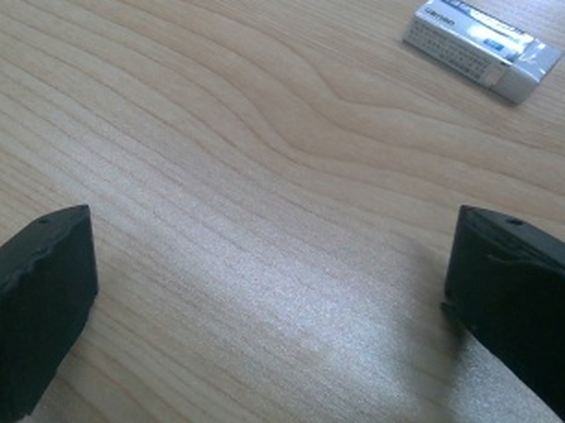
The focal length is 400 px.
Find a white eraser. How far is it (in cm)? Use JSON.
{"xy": [490, 50], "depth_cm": 12.3}
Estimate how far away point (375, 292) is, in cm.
9.9
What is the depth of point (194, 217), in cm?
10.9
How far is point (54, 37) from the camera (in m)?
0.142
